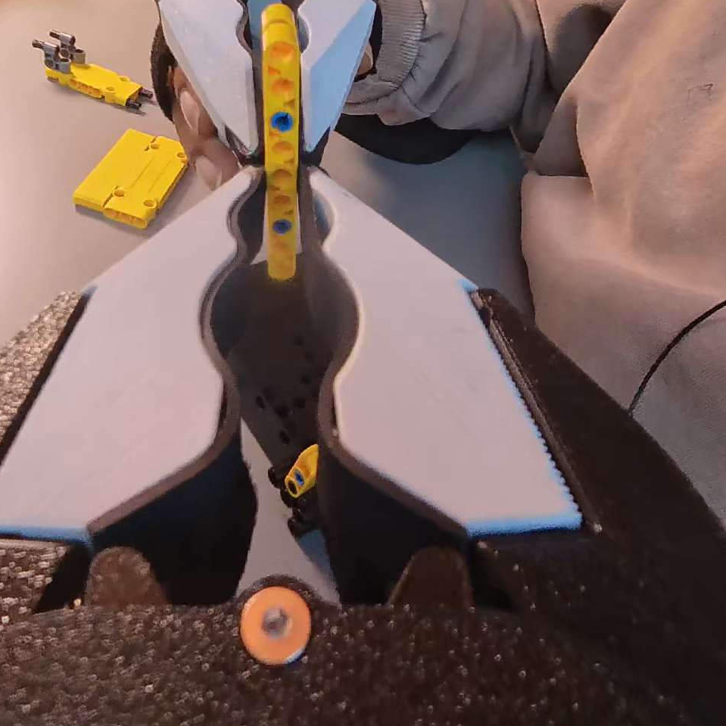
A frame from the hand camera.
Camera-to-yellow holed beam at <281, 63> range? A rough figure will do. Write numbers in words.
=> Twelve centimetres
I want to know how far the flat yellow plate at <131, 177> is from the camera. A rough figure will do. Write numbers in words.
=> Thirty centimetres
Report the depth value at the spot at pixel <447, 318>. A rough figure will do. Write numbers in words.
=> Nine centimetres
